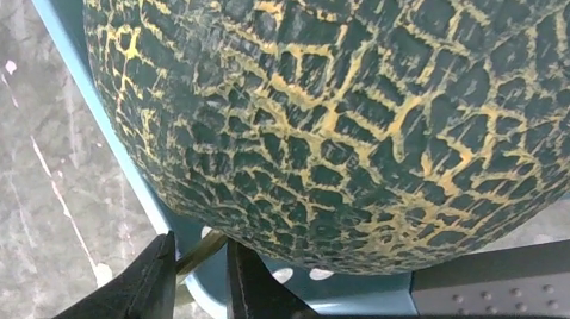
Query: Putting the dull-green netted round food @ column 389, row 76 into the spot the thin olive stem @ column 200, row 252 currently occupies means moving it which way in the image, left or right?
[1] right
[2] left
Result: [2]
Query: To bring the dull-green netted round food @ column 389, row 76 to the middle of the view, should the viewport pan left or right?
[1] left
[2] right
Result: [2]
Query: To make 'the dull-green netted round food @ column 389, row 76 is ___ the camera than the thin olive stem @ column 200, row 252' false, which would you put in the blank, closer to or farther from?
[1] farther from
[2] closer to
Result: [1]
